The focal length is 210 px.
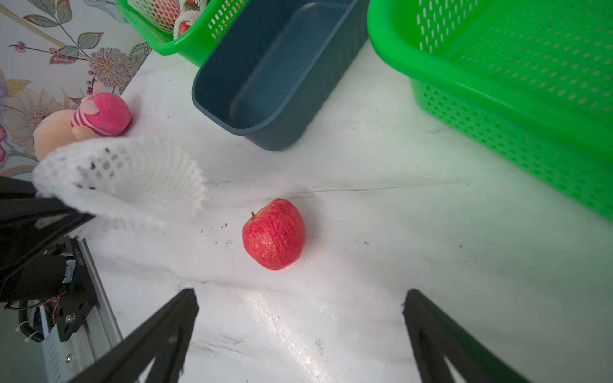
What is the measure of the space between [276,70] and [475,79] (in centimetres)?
26.6

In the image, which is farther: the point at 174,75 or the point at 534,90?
the point at 174,75

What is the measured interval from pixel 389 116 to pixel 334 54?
0.278 feet

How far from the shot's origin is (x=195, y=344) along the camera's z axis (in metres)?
0.235

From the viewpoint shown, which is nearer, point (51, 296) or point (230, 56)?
point (230, 56)

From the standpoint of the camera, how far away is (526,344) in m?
0.140

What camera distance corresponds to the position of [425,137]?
0.677 ft

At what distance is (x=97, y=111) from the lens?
40.5 cm

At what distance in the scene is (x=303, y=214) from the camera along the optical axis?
232mm

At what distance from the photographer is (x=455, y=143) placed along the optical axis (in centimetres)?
19.4

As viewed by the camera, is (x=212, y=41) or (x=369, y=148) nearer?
(x=369, y=148)

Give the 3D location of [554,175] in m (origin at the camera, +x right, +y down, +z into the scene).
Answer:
(0.167, -0.005, 0.141)

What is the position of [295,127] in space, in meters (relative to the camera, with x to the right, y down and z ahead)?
(-0.005, -0.059, 0.241)

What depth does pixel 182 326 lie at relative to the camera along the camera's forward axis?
3.42 inches

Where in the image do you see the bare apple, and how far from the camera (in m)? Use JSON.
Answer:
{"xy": [273, 234], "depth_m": 0.179}

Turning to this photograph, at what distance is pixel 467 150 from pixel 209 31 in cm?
32.0

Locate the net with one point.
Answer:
(132, 179)

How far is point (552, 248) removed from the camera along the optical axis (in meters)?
0.149

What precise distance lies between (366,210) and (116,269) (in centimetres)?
38.2
